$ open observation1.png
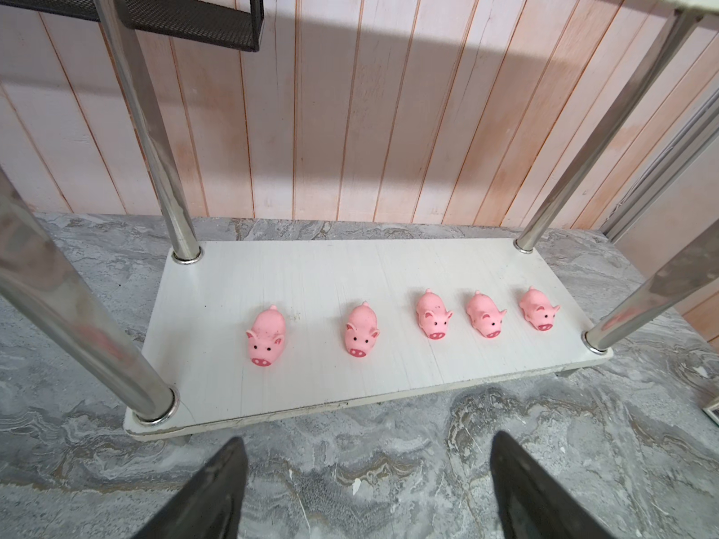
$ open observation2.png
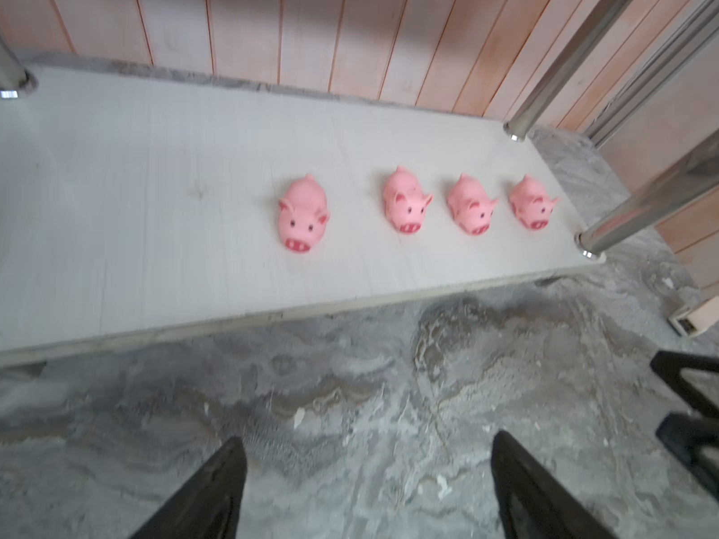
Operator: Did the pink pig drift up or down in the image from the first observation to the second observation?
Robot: Up
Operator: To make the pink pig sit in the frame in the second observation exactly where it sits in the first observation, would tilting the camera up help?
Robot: Yes
